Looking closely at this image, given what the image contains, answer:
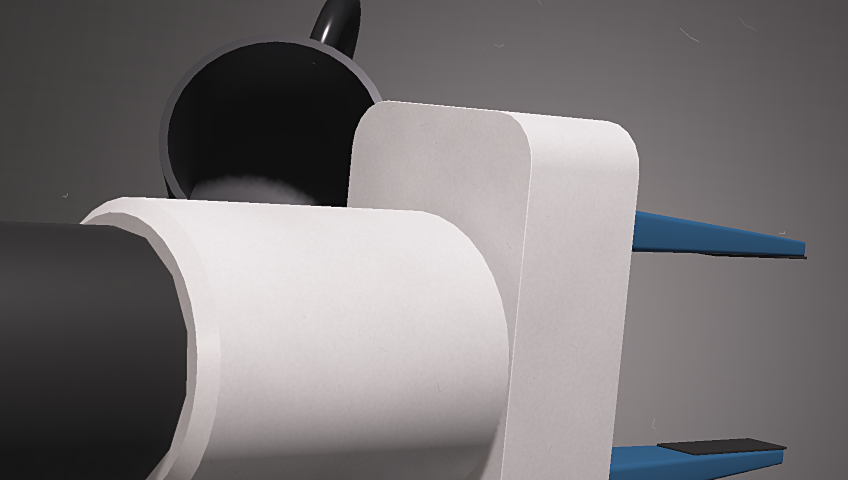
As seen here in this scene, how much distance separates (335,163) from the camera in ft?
2.54

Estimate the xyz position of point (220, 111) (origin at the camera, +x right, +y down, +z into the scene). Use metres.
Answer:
(-0.073, -0.046, 0.742)

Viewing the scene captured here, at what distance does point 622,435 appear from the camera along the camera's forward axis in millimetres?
746

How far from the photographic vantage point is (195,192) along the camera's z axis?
0.77 m

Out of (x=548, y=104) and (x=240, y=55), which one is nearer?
(x=240, y=55)

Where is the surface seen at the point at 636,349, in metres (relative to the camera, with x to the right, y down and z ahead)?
(0.078, 0.040, 0.758)

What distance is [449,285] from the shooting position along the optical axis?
0.41 meters

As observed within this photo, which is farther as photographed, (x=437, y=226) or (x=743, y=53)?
(x=743, y=53)

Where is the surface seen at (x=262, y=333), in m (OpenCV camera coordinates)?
(-0.030, 0.017, 0.378)

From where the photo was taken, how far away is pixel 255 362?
1.233ft

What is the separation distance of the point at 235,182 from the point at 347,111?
0.197ft

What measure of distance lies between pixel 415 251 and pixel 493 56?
1.283 ft

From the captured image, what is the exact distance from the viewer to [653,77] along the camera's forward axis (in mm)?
796

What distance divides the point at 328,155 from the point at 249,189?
0.03 meters

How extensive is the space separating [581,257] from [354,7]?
31.7 cm

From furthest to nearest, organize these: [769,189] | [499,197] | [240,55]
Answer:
1. [769,189]
2. [240,55]
3. [499,197]

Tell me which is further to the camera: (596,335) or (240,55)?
(240,55)

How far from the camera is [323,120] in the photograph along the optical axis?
0.76 m

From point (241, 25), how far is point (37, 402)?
1.507 feet

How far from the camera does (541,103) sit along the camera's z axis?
79.1 centimetres

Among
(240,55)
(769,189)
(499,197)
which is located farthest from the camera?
(769,189)

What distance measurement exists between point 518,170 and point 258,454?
8.4 cm

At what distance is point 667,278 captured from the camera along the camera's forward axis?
2.518ft
